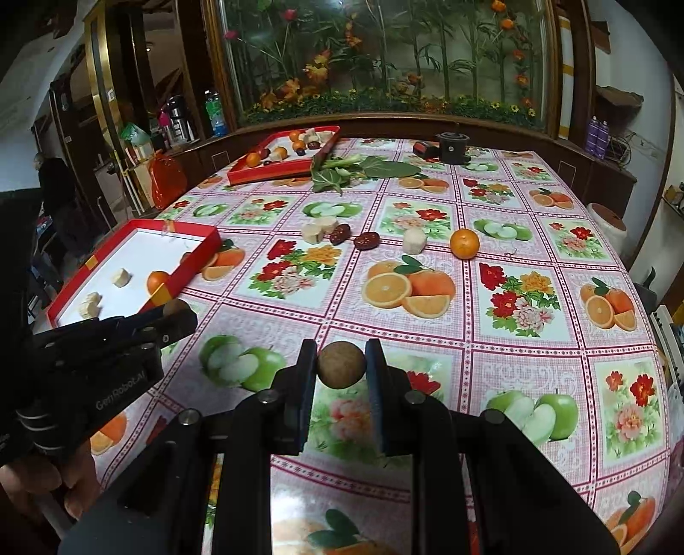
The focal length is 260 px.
Find the distance between point x=387, y=139 and the camera.
Answer: 59.4 centimeters.
Which object has the greater depth, point x=185, y=79 or point x=381, y=251?
Answer: Point x=185, y=79.
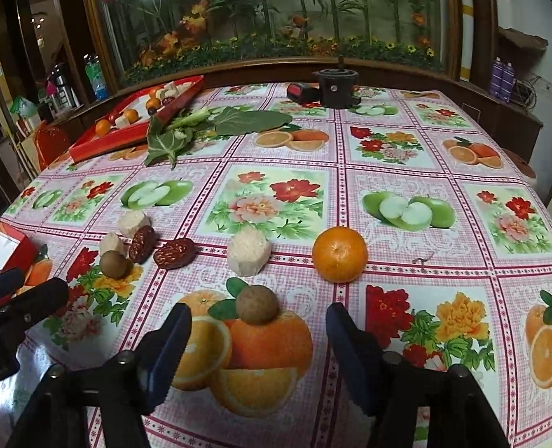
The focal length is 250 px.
Find the distance between point x=85, y=153 and the camera.
Answer: 33.5 centimeters.
Which object has the greater depth, point x=180, y=424 or point x=417, y=128?
Answer: Point x=417, y=128.
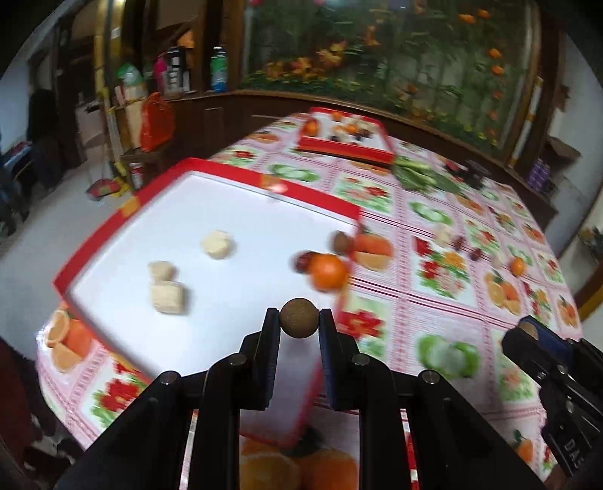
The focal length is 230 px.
Find the distance between point x=403, y=179 and the camera.
Answer: 39.3 centimeters.
Which object has the greater depth, point x=297, y=191 or point x=347, y=242?
Answer: Point x=297, y=191.
